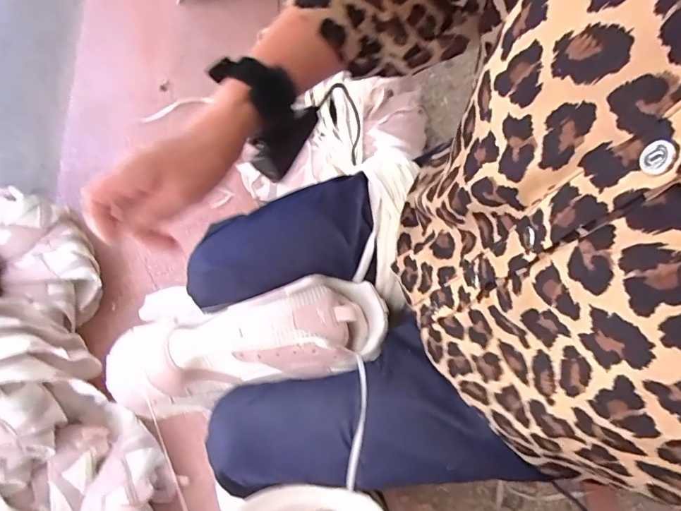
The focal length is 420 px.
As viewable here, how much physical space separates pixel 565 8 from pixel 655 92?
0.059 m

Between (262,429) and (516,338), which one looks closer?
(516,338)

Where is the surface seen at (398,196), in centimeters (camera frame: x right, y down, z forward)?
(6.2, -6.3, 44.7)

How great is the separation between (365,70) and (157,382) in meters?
0.345

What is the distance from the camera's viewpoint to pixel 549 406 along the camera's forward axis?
253 millimetres

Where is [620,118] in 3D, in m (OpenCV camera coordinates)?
(0.111, -0.054, 0.166)

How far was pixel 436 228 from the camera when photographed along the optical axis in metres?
0.372

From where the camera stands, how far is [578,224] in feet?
0.605

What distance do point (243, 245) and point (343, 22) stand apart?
9.36 inches

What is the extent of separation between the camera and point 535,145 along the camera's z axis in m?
0.200

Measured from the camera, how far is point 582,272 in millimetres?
189

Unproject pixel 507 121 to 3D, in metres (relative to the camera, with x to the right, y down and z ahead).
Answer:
(0.085, -0.069, 0.215)

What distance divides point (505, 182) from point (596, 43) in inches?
2.77

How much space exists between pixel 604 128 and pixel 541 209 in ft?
0.154

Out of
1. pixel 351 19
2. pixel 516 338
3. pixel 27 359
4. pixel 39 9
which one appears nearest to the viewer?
pixel 516 338

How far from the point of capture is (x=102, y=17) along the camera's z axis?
1129 millimetres

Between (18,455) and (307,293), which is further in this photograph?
(18,455)

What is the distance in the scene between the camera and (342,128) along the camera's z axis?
0.849 m

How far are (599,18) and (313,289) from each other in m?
0.329

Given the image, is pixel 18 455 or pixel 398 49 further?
pixel 18 455

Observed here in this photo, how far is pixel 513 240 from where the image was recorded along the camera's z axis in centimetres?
24.1

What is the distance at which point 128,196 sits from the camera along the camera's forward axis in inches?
11.44

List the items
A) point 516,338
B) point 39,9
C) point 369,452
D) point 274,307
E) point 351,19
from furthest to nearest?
point 39,9, point 274,307, point 369,452, point 351,19, point 516,338
